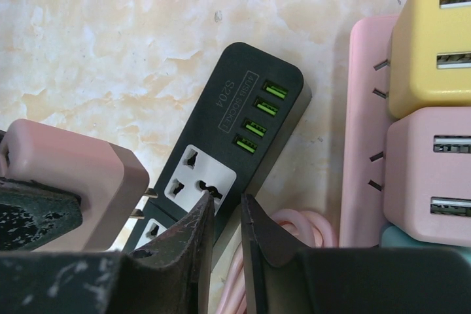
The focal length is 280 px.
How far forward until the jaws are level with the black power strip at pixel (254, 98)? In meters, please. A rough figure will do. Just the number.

0.04

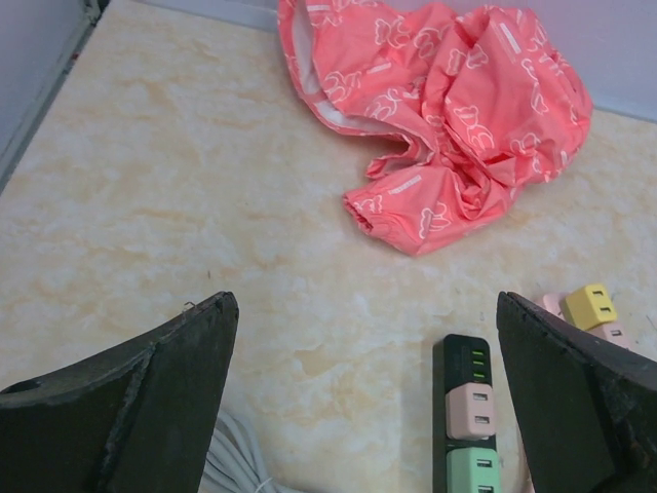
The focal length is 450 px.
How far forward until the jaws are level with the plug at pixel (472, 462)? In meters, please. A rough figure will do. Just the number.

0.01

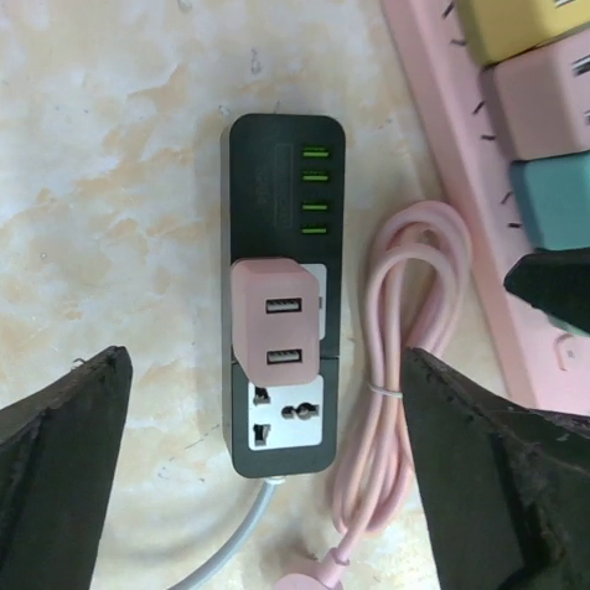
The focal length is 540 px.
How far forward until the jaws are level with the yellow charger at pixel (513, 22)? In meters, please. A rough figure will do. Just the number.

0.12

